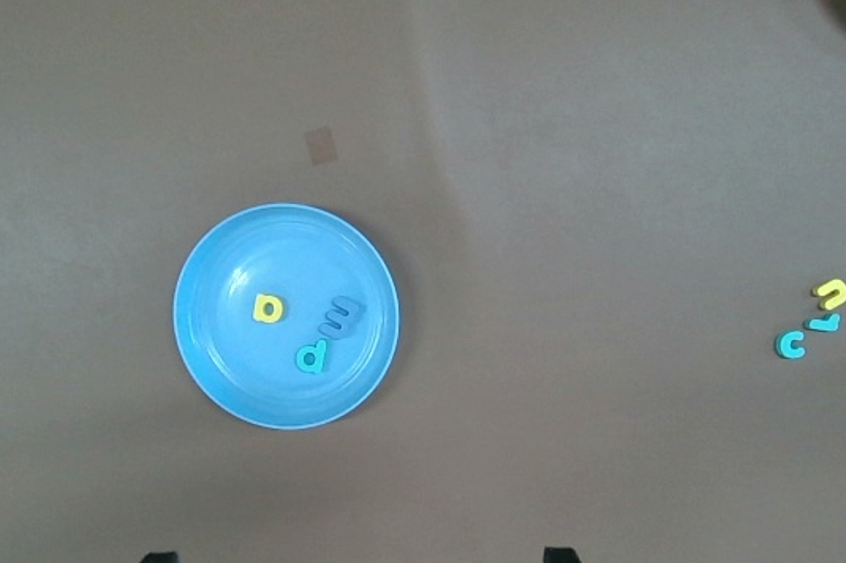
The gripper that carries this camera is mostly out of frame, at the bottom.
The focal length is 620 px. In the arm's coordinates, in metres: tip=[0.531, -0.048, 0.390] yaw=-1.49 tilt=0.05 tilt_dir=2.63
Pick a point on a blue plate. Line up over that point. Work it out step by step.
Blue plate: at (217, 364)
Spot straight below the gripper: (404, 341)
Gap right in the picture ≈ -0.170 m
Gap up in the picture ≈ -0.016 m
Picture right, in the arm's axes = (cos(yaw), sin(yaw)) = (cos(-1.49), sin(-1.49)) = (0.081, -0.997)
Picture up, in the arm's axes = (-sin(yaw), cos(yaw)) = (0.997, 0.081)
Move = gap right × picture right + gap up × picture up = -0.170 × (0.081, -0.997) + (-0.016) × (0.997, 0.081) = (-0.030, 0.168) m
Target = tip + move = (0.531, -0.048) + (-0.030, 0.168) = (0.501, 0.120) m
Distance to move = √((-0.030)² + 0.168²) = 0.171 m
Already lined up (within 0.02 m)? 0.171 ≥ 0.02, so no
